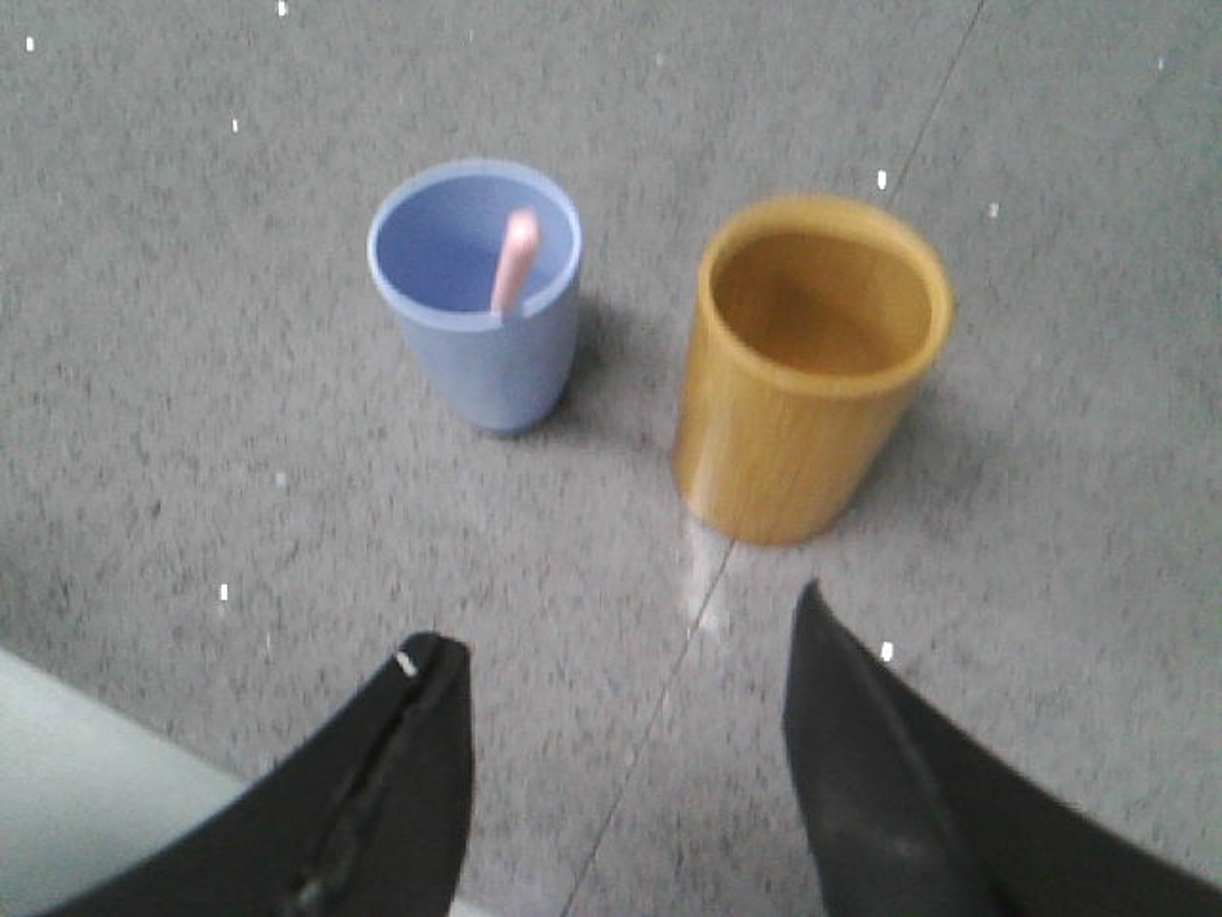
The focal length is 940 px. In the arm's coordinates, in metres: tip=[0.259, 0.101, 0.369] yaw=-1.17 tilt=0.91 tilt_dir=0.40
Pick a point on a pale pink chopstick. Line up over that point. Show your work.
Pale pink chopstick: pixel (514, 262)
Where the gripper would land: (638, 905)
Error right in the picture ~ -0.028 m
Error up in the picture ~ 0.137 m
Picture right, in the arm's axes = (cos(yaw), sin(yaw)) = (cos(-1.17), sin(-1.17)) = (0.390, -0.921)
Picture up, in the arm's axes = (-sin(yaw), cos(yaw)) = (0.921, 0.390)
Move = error right * picture right + error up * picture up = -0.028 * (0.390, -0.921) + 0.137 * (0.921, 0.390) = (0.115, 0.079) m
Target = tip + move = (0.259, 0.101) + (0.115, 0.079) = (0.374, 0.180) m
Distance to move = sqrt(0.115**2 + 0.079**2) = 0.140 m
Lined up to begin with (within 0.02 m)? 0.140 >= 0.02, so no
